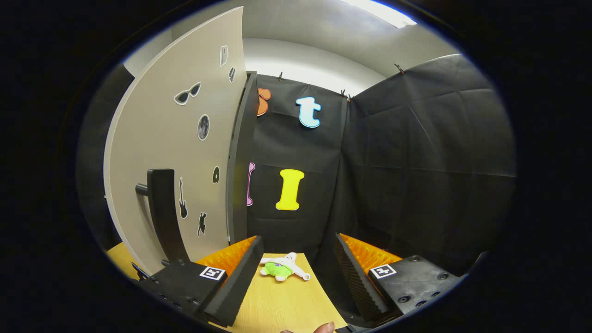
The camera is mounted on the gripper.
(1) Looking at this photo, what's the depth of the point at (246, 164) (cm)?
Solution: Roughly 56.5 cm from the viewpoint.
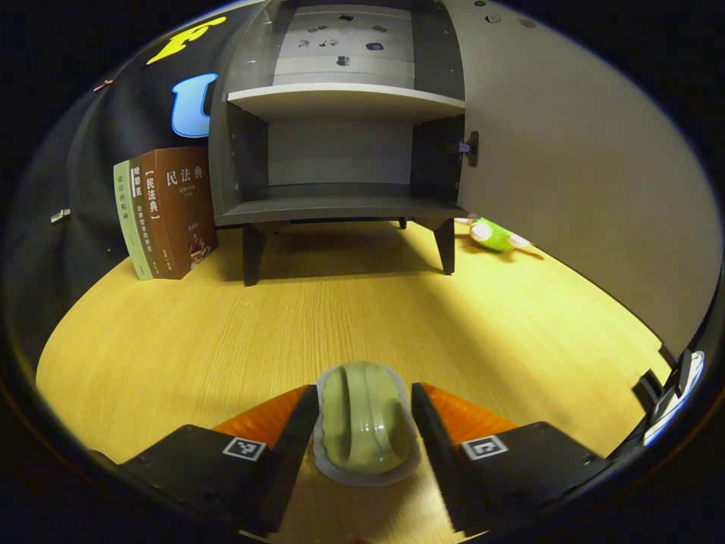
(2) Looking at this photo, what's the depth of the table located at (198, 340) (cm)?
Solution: Roughly 24.4 cm from the viewpoint.
